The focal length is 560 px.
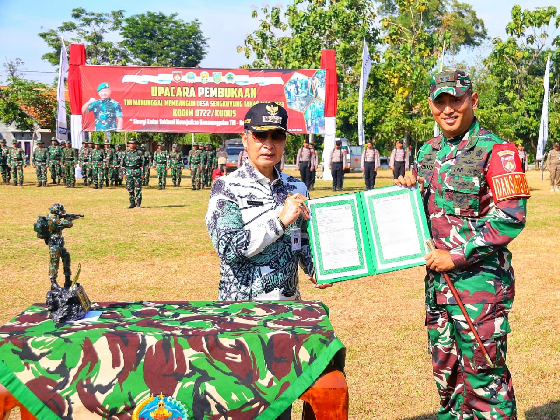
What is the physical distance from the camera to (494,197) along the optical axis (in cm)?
268

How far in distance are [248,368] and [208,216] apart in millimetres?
952

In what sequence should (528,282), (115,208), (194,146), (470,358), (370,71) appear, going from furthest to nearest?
1. (370,71)
2. (194,146)
3. (115,208)
4. (528,282)
5. (470,358)

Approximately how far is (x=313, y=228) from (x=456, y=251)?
0.72 m

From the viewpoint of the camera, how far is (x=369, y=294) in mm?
6832

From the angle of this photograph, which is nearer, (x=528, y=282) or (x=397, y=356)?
(x=397, y=356)

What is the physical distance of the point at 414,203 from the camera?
2939 millimetres

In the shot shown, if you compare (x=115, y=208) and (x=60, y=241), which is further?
(x=115, y=208)

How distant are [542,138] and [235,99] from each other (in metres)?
11.1

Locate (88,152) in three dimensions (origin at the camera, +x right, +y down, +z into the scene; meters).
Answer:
(-7.84, -2.36, 22.80)

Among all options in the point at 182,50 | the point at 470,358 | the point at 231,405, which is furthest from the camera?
the point at 182,50

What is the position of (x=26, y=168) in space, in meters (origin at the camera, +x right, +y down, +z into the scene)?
(-17.70, -2.92, 38.91)

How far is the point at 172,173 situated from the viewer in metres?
23.5

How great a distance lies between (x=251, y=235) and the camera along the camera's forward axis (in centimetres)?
271

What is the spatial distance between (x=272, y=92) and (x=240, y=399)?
1888 centimetres

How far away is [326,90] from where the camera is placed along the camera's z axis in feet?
67.1

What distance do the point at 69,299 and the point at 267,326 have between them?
2.76 feet

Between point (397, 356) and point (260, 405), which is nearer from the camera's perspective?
point (260, 405)

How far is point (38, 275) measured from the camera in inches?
304

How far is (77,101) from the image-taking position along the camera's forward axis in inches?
801

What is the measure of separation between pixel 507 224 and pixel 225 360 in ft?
4.79

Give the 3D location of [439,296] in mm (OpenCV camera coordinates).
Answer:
(823, 449, 2879)

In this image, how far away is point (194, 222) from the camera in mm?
12906
